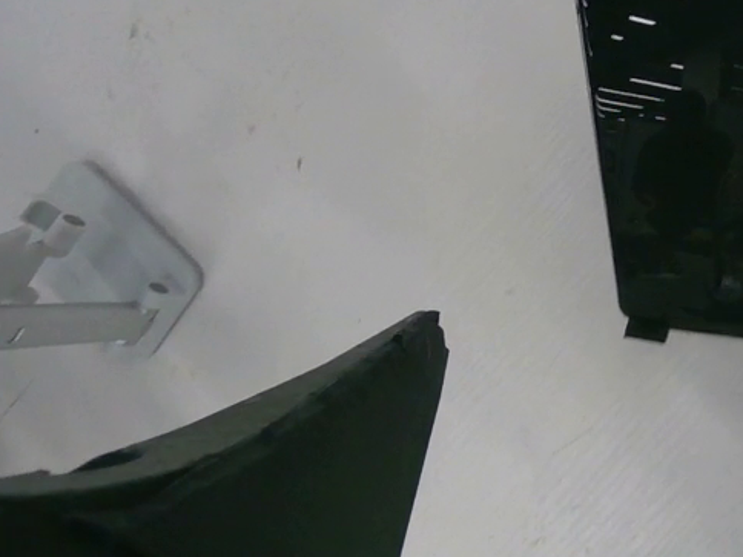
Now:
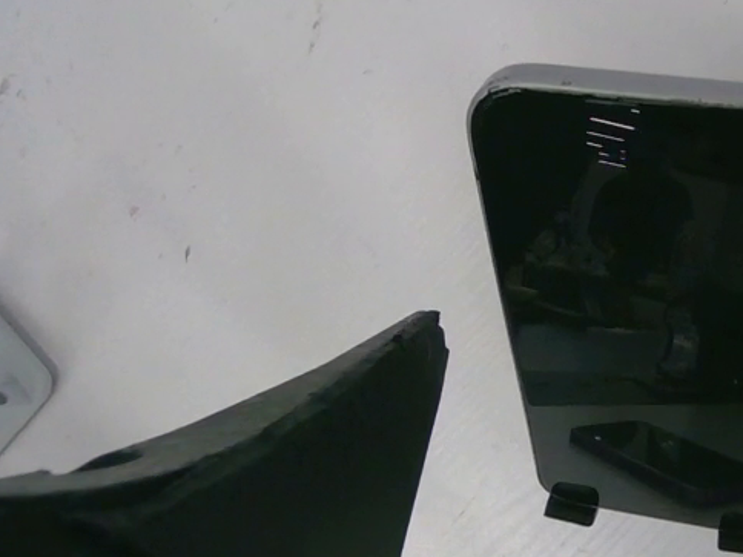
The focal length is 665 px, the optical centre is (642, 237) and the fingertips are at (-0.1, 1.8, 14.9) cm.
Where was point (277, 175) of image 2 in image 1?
[371, 90]
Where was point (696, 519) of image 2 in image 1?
out of view
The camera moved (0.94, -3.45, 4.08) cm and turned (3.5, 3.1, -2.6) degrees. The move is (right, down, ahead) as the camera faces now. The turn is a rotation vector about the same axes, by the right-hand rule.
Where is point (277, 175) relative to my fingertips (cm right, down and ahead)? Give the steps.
In image 1: (371, 90)
Lens distortion: small
Corrected for the turn = (371, 90) rotated by (-3.5, -3.1, 2.6) degrees = (338, 116)
Shift in x = 338 - 277 = 61 px
Pixels from centre = 338 - 642 = -304 px
Depth = (focal length × move right - pixels from centre × move ahead) / shift = (665 × 0.94 - (-304) × 4.08) / 61 = (625.1 - (-1240.32)) / 61 = 1865.42 / 61 = 30.6 cm
Right of the camera ≈ -17.0 cm
Down from the camera ≈ -2.9 cm
Offset = (right, down, depth) - fingertips = (-17.0, -2.9, 30.6) - (-0.1, 1.8, 14.9) = (-16.9, -4.7, 15.7) cm
Between the fingers? no
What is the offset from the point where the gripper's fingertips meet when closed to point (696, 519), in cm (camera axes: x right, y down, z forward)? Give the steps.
In image 1: out of view, so can't triangulate
Depth by eye ≈ 19.8 cm
Right of the camera = (x - centre x) × depth / focal length = (696 - 642) × 19.8 / 665 = 1.6 cm
Down from the camera = (y - centre y) × depth / focal length = (519 - 237) × 19.8 / 665 = 8.4 cm
Offset = (right, down, depth) - fingertips = (1.6, 8.4, 19.8) - (-0.1, 1.8, 14.9) = (1.7, 6.6, 4.9) cm
Between the fingers? no
